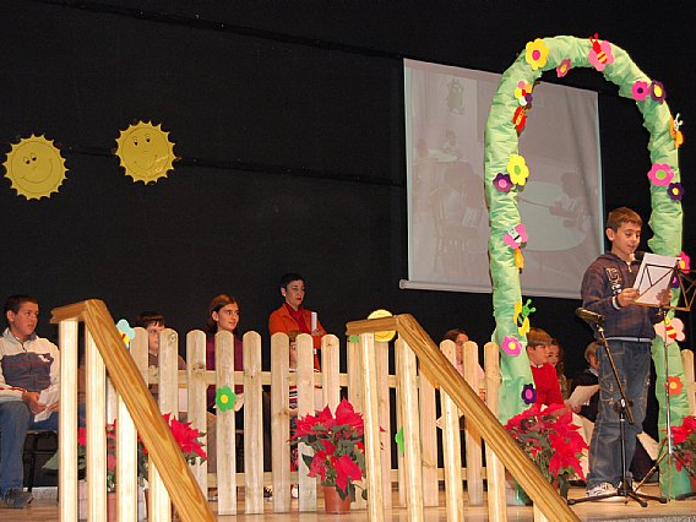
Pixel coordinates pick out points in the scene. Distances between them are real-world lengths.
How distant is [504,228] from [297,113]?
9.65ft

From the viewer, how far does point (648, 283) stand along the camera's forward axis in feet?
18.3

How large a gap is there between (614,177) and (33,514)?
6.95 meters

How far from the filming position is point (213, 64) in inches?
324

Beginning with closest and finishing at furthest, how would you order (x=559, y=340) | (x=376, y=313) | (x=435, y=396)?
(x=435, y=396) < (x=376, y=313) < (x=559, y=340)

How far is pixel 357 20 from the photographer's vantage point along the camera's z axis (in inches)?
353

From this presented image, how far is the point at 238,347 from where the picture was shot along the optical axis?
7359 millimetres

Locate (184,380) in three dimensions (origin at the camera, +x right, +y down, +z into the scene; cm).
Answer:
(-90, 66, 573)

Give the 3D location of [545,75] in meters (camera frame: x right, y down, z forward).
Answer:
(1.87, -1.75, 9.90)

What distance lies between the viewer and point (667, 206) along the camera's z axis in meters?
6.68

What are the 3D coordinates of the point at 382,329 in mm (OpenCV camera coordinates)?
(126, 246, 3794)

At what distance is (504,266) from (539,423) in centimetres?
106

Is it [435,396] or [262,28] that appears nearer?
[435,396]

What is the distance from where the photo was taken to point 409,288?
8.83 meters

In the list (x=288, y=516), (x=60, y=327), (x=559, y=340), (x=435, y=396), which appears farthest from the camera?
(x=559, y=340)

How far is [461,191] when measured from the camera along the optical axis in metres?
9.16

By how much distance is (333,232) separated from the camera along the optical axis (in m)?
8.66

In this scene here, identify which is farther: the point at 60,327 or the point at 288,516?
the point at 288,516

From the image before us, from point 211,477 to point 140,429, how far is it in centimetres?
311

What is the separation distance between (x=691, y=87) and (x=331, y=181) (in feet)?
14.3

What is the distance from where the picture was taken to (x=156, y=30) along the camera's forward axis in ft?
26.2

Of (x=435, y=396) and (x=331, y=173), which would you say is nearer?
(x=435, y=396)

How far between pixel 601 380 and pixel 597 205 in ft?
15.0
